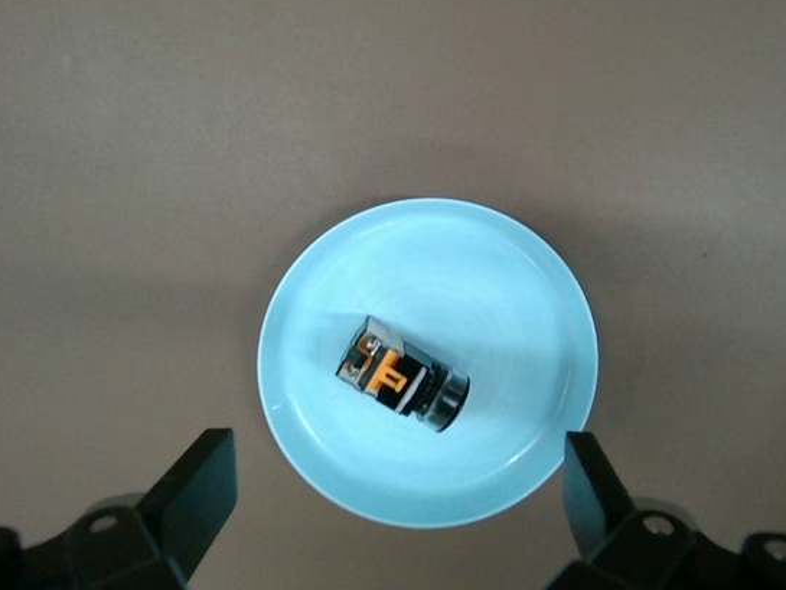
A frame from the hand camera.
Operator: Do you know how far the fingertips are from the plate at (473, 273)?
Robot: about 0.161 m
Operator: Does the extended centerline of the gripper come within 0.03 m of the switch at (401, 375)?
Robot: yep
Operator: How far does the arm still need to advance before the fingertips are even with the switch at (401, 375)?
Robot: about 0.123 m
